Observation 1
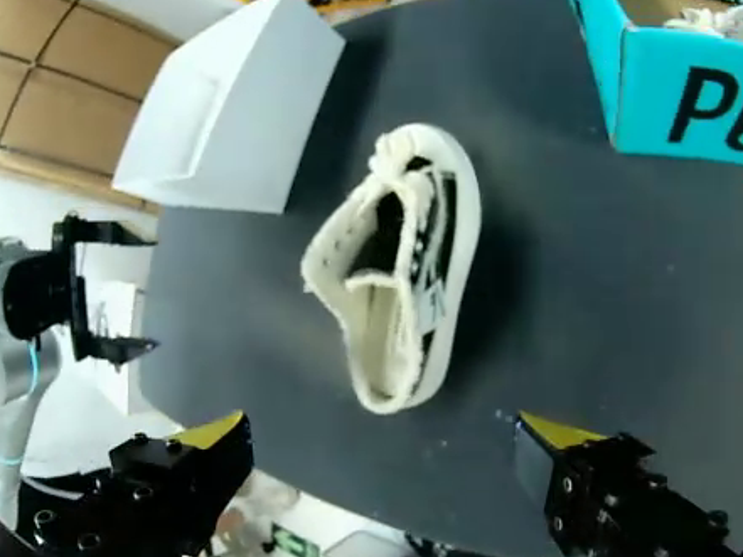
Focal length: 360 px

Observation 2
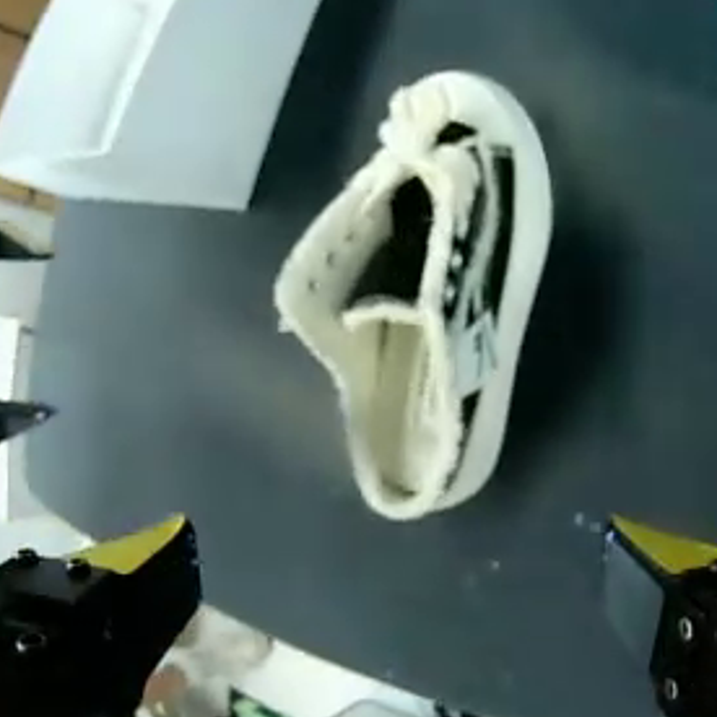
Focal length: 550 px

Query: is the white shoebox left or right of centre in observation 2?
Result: Left
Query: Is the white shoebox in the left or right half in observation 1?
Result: Left
